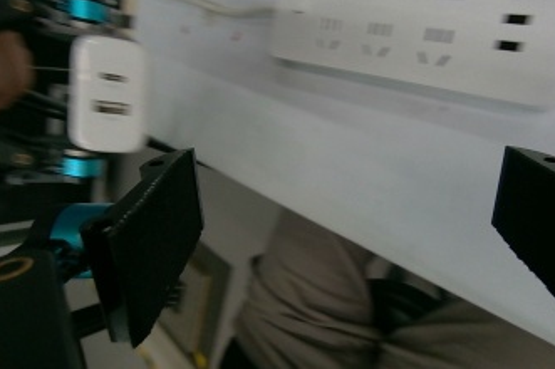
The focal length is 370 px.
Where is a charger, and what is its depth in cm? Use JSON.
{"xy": [106, 93], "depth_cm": 15.8}
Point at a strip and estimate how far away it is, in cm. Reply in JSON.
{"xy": [433, 25], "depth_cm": 22.2}
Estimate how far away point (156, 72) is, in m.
0.477
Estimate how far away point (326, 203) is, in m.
0.316
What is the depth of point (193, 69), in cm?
42.7
